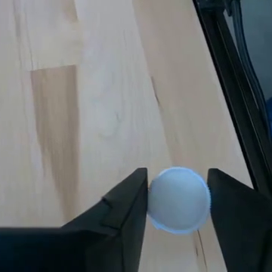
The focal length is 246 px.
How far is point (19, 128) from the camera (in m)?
0.162
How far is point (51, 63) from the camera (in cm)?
17.7
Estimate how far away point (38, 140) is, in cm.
16.2
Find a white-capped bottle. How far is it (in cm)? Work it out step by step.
Pixel: (179, 199)
Endpoints: (177, 233), (181, 167)
Span in the image = √((181 - 177)² + (233 - 167)²) = 66 px
Actual span ≈ 2.6 cm
Depth = focal length × actual span / span in the image = 246 × 2.6 / 66 = 9.7 cm
